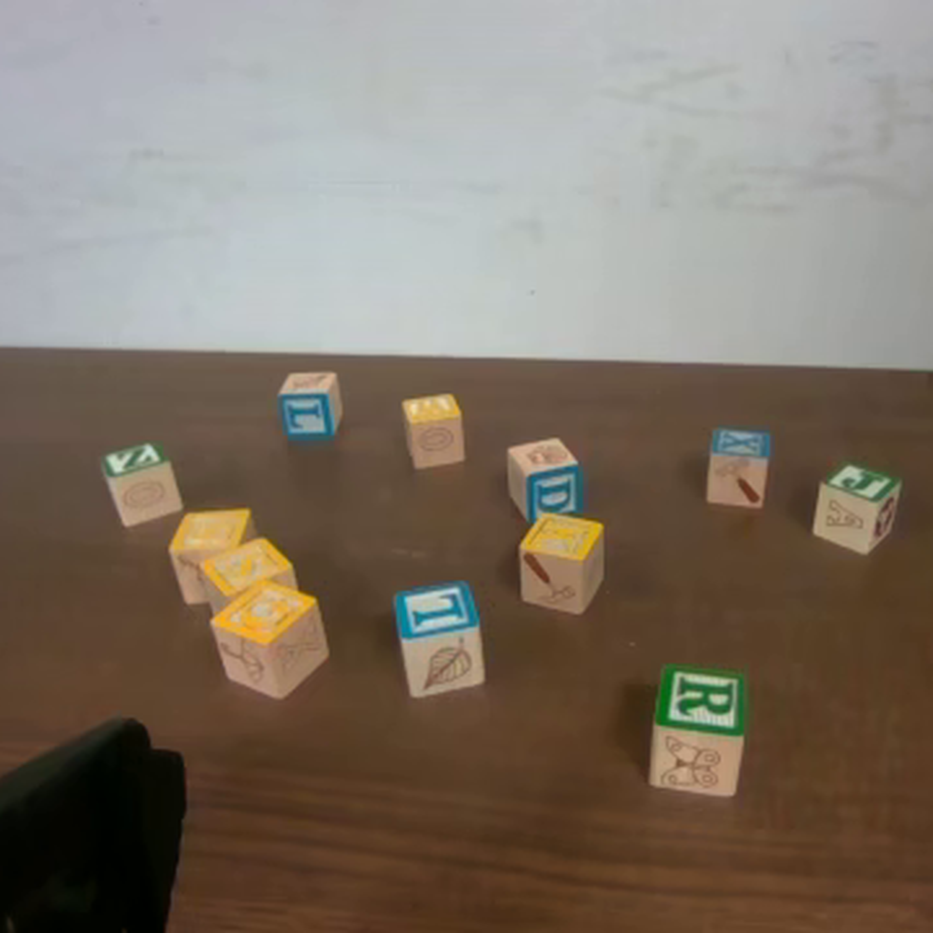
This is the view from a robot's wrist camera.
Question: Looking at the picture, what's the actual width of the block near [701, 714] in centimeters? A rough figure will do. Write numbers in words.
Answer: three centimetres

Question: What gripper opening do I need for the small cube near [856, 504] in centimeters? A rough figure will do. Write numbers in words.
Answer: four centimetres

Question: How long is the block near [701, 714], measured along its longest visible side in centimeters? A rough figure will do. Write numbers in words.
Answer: four centimetres

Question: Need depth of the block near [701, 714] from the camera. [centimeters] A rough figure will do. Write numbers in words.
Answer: twenty-eight centimetres

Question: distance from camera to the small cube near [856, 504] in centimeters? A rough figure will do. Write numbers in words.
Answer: forty-one centimetres

